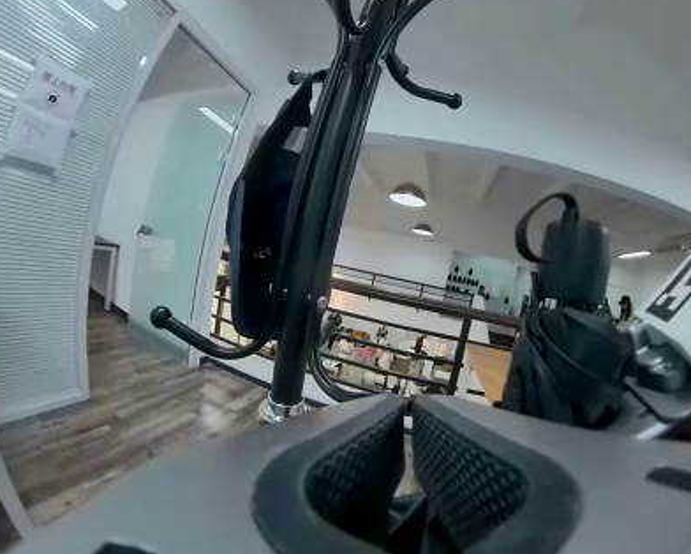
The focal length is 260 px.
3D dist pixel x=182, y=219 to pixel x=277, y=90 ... 4.5 ft
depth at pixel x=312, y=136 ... 0.8 ft
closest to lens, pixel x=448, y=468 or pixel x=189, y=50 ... pixel x=448, y=468
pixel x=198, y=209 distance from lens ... 6.6 ft
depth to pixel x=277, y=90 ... 6.9 ft
